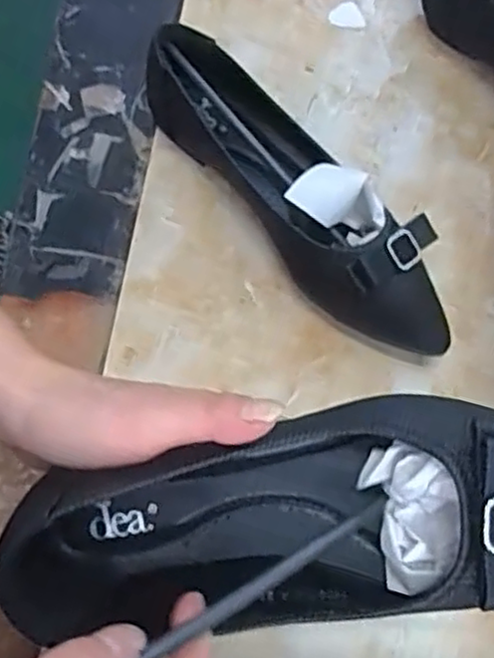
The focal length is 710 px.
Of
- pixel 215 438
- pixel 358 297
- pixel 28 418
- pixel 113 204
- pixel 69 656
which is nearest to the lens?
pixel 69 656

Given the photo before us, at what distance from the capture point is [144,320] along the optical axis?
1.428 feet

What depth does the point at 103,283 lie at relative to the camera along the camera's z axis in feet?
1.493

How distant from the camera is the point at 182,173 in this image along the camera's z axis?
473mm

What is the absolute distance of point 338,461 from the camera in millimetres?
306

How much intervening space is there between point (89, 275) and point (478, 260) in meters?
0.256

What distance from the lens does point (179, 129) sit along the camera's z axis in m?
0.466

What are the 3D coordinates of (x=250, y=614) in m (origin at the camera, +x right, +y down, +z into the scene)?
(0.002, 0.112, 0.283)

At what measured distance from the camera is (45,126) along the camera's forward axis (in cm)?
49.8

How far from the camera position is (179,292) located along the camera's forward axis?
1.454 ft

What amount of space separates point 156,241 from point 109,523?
0.200m

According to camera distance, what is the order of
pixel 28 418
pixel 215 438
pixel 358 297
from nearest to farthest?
pixel 215 438 < pixel 28 418 < pixel 358 297

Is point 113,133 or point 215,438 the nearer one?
point 215,438

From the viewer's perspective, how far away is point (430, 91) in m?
0.513

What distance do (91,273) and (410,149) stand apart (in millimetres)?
237

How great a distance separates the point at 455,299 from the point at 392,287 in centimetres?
5.6

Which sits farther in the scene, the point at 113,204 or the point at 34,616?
the point at 113,204

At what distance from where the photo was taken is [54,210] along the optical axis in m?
0.470

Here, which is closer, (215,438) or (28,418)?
(215,438)

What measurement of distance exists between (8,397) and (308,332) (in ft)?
0.657

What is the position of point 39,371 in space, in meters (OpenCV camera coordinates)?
(-0.087, 0.018, 0.303)

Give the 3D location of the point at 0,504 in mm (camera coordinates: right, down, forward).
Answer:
(-135, 96, 398)

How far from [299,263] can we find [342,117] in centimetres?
13.6
